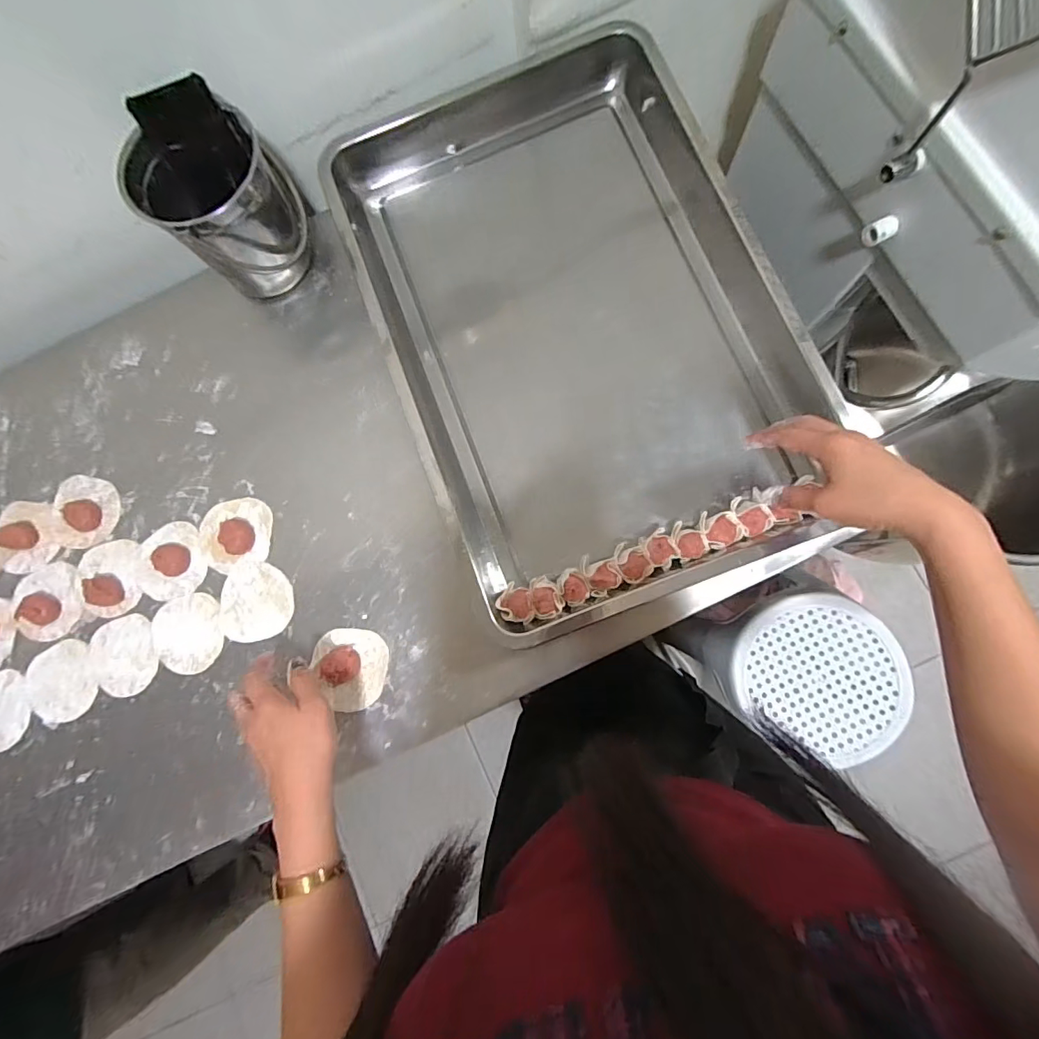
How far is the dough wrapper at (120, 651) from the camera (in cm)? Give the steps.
Edges: (115, 619), (134, 696)
Actual size ≈ 8.5 cm
Apparent size = sqrt((134 - 115)^2 + (696 - 619)^2) = 79 px
Focal length ≈ 490 px
Depth = focal length * actual size / apparent size = 490 * 8.5 / 79 = 52.7 cm
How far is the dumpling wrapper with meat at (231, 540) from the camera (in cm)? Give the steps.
Edges: (229, 500), (229, 573)
Actual size ≈ 8.0 cm
Apparent size = 573 - 500 = 73 px
Depth = focal length * actual size / apparent size = 490 * 8.0 / 73 = 53.7 cm
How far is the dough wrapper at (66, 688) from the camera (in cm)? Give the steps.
Edges: (50, 646), (71, 722)
Actual size ≈ 8.4 cm
Apparent size = sqrt((71 - 50)^2 + (722 - 646)^2) = 79 px
Depth = focal length * actual size / apparent size = 490 * 8.4 / 79 = 52.1 cm
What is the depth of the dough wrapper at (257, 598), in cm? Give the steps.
Edges: (257, 562), (257, 642)
Actual size ≈ 8.5 cm
Apparent size = 642 - 562 = 80 px
Depth = focal length * actual size / apparent size = 490 * 8.5 / 80 = 52.1 cm
